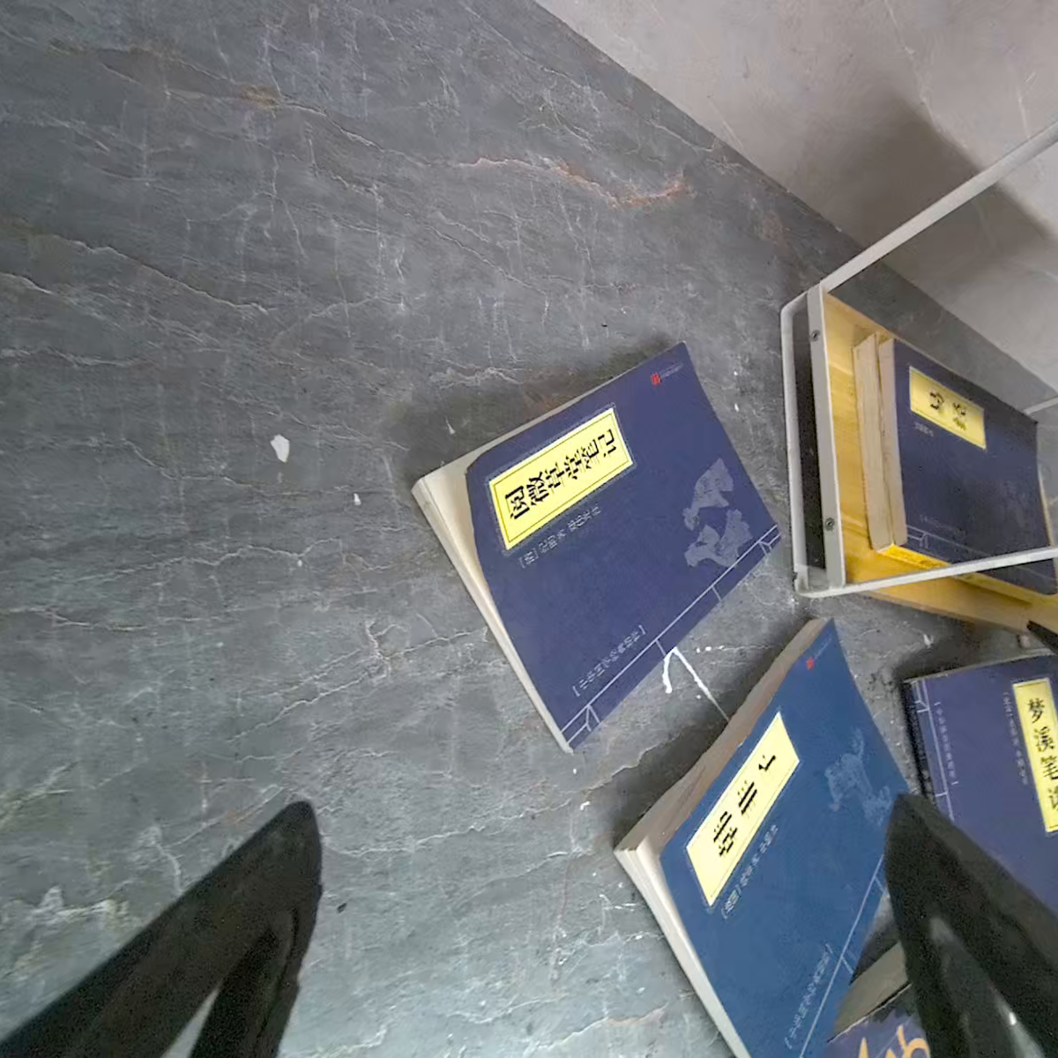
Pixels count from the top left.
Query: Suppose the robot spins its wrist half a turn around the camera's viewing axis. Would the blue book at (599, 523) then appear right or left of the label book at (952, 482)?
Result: Right
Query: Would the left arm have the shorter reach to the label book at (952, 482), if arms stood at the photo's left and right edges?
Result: No
